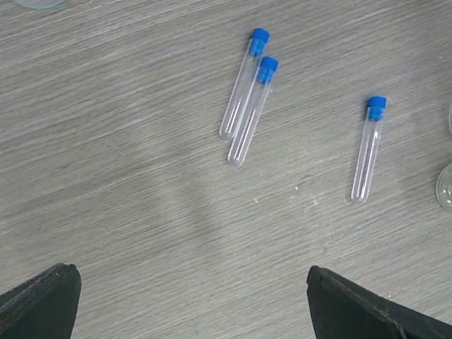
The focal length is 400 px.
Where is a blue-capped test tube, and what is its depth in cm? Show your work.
Position in the image: (259, 37)
Endpoints: (225, 138), (262, 28)
Span in pixels = sqrt((262 - 225)^2 + (138 - 28)^2) = 116 px
Actual span: about 8.4 cm
Distance = focal length * actual span / span in pixels = 400 * 8.4 / 116 = 29.0 cm
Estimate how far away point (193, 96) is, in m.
0.299
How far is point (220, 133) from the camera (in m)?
0.303
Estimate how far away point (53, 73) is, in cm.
28.5
